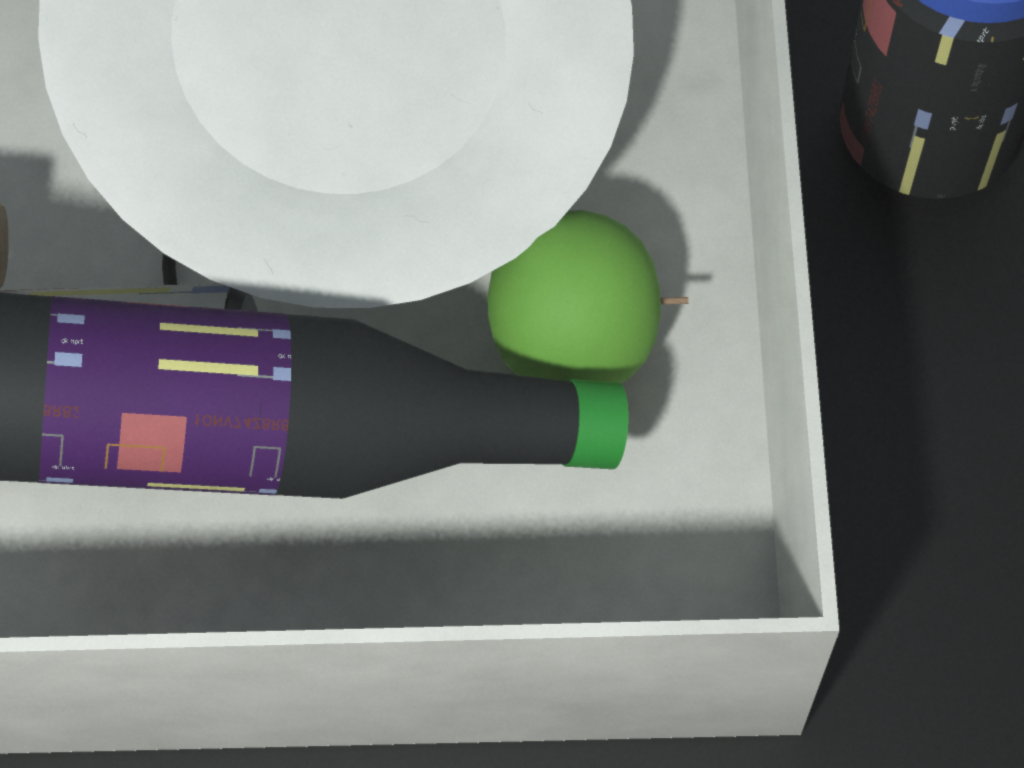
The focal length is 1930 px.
Query: Which has the lower depth value, the bottle near <267, 403> or the spot at pixel <402, 561>?
Result: the bottle near <267, 403>
Query: In this picture, how far from the camera is the spot at pixel <429, 275>?
Result: 67.4 centimeters
Query: From where this photo was taken, how far away is the spot at pixel <717, 275>?
Result: 74.2 centimeters
Query: What depth would a depth sensor at the camera report for the spot at pixel <38, 536>?
Result: 71.0 centimeters
